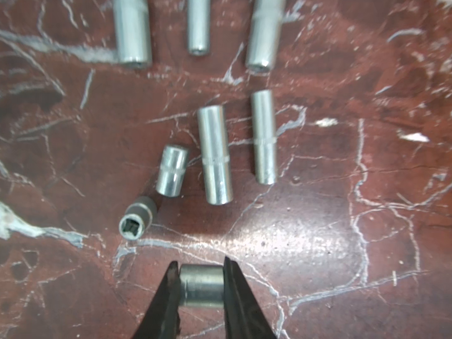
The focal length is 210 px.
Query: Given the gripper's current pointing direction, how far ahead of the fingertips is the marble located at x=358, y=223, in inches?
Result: 1.2 in.
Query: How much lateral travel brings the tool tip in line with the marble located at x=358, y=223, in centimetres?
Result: 9.1 cm right.
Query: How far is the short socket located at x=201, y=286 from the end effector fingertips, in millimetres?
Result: 8 mm.
